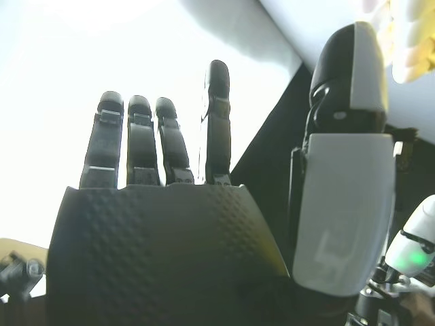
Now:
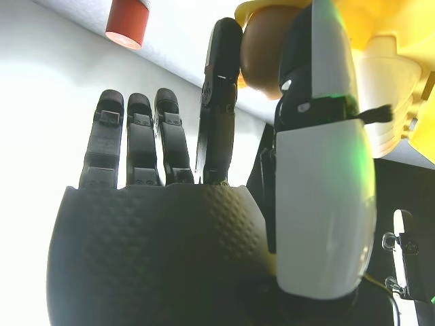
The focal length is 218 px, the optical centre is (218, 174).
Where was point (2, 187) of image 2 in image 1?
[58, 44]
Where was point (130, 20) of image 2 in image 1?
out of view
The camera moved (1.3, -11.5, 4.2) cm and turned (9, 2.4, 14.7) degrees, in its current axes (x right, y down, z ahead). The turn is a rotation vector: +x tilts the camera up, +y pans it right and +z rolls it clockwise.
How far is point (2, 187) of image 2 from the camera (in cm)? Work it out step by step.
Same point in image 1: (58, 44)
Lens distortion: too large to triangulate
Depth ≈ 33.9 cm
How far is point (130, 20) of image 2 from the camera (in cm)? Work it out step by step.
Same point in image 1: out of view, so can't triangulate
Depth ≈ 22.5 cm
